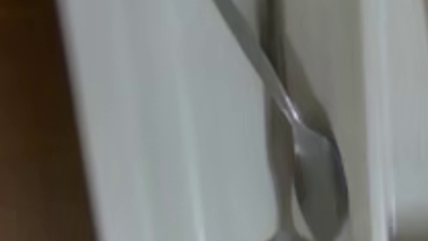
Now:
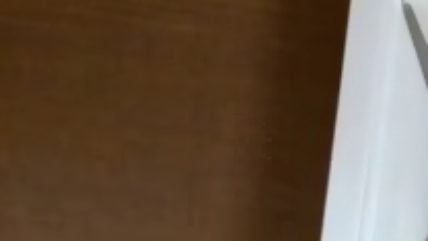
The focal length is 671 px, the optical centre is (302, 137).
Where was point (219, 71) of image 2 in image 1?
out of view
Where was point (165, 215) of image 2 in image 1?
out of view
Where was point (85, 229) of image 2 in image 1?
out of view
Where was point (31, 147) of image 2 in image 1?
out of view
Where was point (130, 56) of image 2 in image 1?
out of view
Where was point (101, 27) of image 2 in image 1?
out of view
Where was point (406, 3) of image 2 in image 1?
out of view
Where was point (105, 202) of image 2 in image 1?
out of view
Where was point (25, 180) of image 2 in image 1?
out of view
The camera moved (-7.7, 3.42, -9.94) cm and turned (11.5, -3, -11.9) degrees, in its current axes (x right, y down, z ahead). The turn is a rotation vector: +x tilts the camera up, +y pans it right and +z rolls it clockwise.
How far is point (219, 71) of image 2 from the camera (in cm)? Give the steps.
Same point in image 1: out of view, so can't triangulate
Depth by eye ≈ 36.1 cm
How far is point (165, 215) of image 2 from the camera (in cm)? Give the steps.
Same point in image 1: out of view, so can't triangulate
Depth by eye ≈ 36.7 cm
